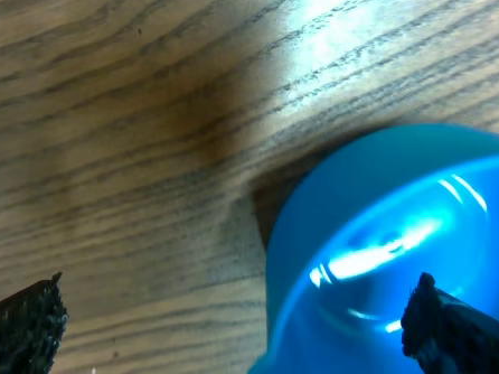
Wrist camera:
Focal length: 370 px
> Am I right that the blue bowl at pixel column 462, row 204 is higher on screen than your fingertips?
yes
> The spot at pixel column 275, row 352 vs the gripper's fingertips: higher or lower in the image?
lower
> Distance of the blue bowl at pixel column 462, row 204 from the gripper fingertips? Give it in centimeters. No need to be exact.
7
